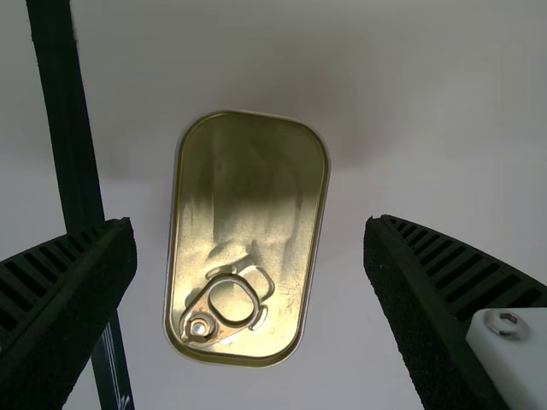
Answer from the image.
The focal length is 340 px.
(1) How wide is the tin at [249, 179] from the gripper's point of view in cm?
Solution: 5.7
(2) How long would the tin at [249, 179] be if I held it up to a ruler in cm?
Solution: 10.1
